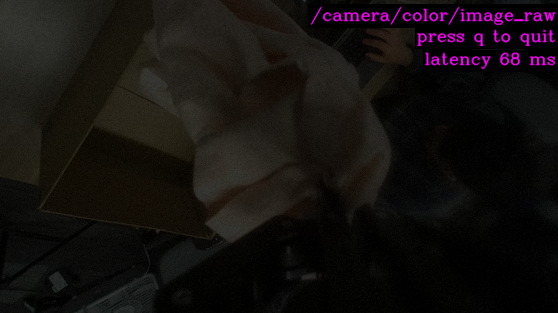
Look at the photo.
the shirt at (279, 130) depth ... 166 mm.
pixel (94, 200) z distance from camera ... 614 mm.
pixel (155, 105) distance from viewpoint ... 780 mm.
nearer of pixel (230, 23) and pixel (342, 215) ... Pixel (342, 215).
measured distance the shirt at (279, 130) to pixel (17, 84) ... 705 mm.
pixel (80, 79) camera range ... 618 mm.
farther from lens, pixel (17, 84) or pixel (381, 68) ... Pixel (381, 68).
